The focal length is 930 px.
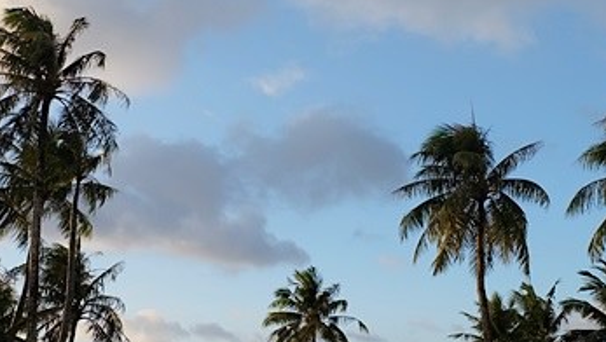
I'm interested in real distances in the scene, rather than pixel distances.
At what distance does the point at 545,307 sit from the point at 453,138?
950 inches

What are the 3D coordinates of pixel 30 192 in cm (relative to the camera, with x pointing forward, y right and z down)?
(3337, -987, 79)

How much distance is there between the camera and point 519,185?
107ft

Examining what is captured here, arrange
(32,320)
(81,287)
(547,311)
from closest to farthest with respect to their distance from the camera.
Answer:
1. (32,320)
2. (81,287)
3. (547,311)

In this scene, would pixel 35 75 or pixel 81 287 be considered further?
pixel 81 287

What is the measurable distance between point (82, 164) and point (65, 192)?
13.5 ft

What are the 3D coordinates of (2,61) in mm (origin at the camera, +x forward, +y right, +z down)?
(29786, -9756, -3543)

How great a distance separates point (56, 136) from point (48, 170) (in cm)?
129

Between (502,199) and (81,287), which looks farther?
(81,287)

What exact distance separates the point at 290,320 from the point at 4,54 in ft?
84.6

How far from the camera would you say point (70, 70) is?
99.1 ft

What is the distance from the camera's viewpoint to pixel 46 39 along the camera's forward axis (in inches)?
1161

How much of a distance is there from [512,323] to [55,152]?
30.5 metres

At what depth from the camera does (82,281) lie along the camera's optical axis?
4185 centimetres

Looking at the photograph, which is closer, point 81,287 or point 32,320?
point 32,320

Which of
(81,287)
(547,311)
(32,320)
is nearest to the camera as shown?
(32,320)

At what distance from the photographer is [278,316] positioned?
5101 cm

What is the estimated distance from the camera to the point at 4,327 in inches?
898

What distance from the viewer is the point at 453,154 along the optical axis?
3269cm

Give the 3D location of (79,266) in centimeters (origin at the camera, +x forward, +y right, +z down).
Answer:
(4084, -987, 419)

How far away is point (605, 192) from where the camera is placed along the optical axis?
31815 mm

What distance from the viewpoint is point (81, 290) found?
41.6 m

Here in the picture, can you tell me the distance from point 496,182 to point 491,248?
2571 mm
